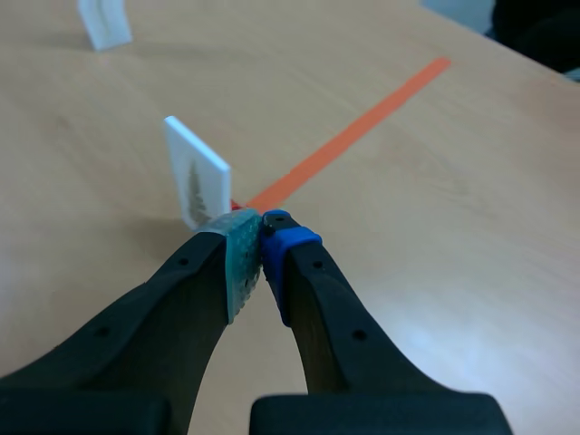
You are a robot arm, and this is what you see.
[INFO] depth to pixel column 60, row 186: 326 mm
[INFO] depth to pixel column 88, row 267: 286 mm
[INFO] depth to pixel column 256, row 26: 486 mm
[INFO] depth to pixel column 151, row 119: 379 mm
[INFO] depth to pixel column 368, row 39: 490 mm
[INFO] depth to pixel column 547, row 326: 289 mm
